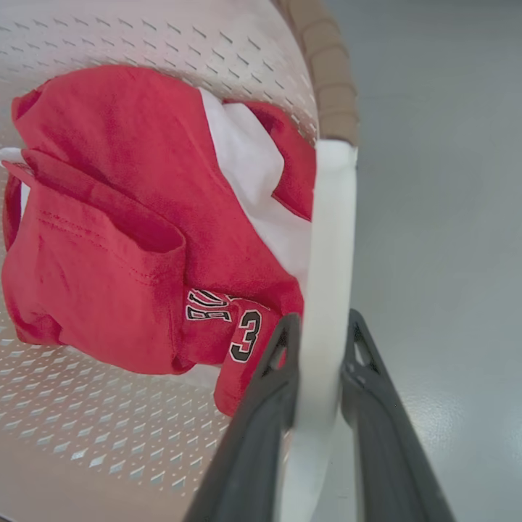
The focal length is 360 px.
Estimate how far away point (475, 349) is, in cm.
28.0
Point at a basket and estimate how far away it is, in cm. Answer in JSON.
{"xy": [12, 432], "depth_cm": 19.4}
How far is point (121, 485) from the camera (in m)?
0.179
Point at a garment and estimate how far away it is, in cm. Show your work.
Position in the image: (157, 240)
Edges: (111, 363), (192, 87)
Size in the image = √((192 - 111)² + (363 - 87)²) = 288 px
Real size ≈ 14.2 cm
Distance = focal length × real size / size in the image = 360 × 14.2 / 288 = 17.8 cm
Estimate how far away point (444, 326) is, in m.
0.284
